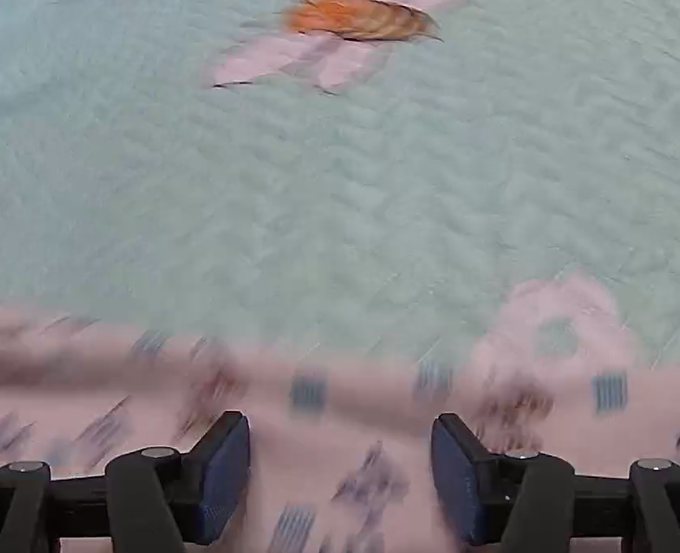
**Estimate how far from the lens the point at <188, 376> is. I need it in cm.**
That's 17 cm.

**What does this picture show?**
A blurry view past two dark gripper fingers shows a pink patterned fabric next to a pale green quilted fabric with pink and orange designs.

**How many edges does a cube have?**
Twelve edges

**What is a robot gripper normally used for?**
It is used to grasp, hold and move objects.

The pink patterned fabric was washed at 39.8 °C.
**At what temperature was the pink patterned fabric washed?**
It was washed at 39.8 °C.

